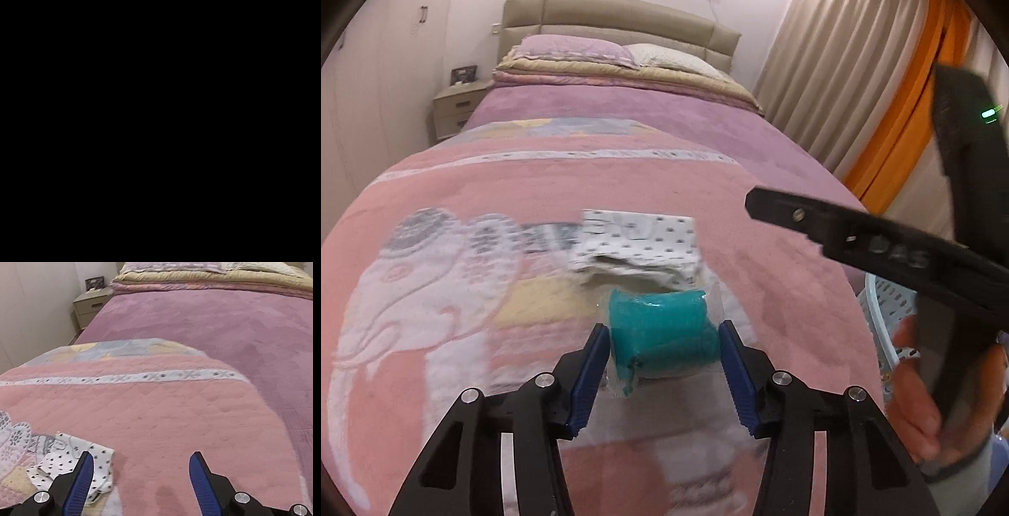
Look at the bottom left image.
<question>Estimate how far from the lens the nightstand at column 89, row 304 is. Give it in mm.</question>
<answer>About 1930 mm.</answer>
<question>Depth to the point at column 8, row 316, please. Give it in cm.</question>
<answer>About 113.2 cm.</answer>
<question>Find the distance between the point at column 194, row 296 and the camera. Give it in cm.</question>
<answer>About 118.5 cm.</answer>
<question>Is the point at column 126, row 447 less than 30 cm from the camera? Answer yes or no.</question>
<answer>Yes.</answer>
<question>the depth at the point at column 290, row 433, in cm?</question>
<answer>About 41.2 cm.</answer>
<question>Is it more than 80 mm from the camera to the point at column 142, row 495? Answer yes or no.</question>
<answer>Yes.</answer>
